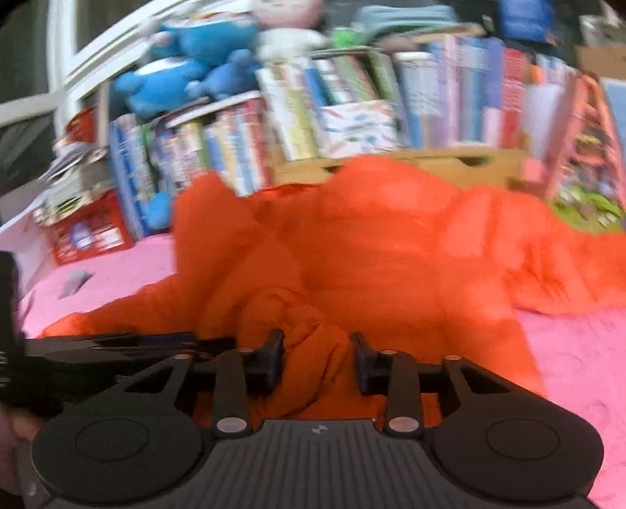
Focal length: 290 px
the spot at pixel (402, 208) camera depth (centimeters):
29.6
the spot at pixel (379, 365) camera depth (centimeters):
9.9
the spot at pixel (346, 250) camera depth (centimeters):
26.6
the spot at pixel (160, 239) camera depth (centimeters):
56.0
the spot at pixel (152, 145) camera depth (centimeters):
50.3
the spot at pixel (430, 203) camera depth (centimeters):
29.4
